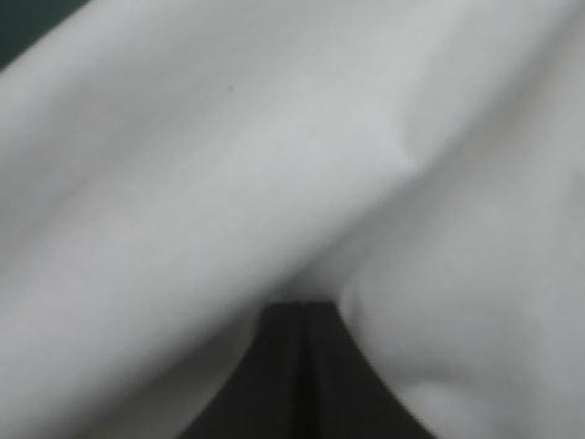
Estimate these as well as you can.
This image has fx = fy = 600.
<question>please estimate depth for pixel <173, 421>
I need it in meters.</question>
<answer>0.123 m.</answer>
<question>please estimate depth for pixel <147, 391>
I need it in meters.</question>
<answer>0.122 m.</answer>
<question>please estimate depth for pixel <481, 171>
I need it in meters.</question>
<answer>0.126 m.</answer>
